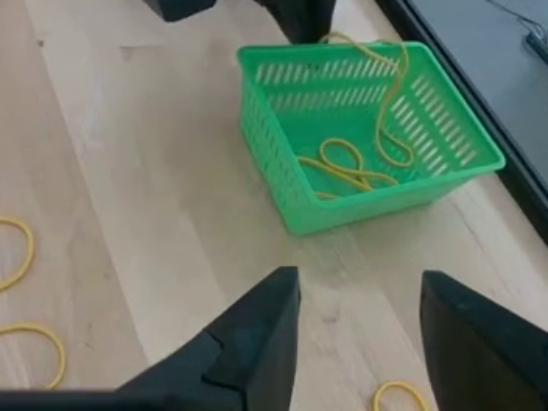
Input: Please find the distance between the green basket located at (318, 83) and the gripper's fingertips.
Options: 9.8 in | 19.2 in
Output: 9.8 in
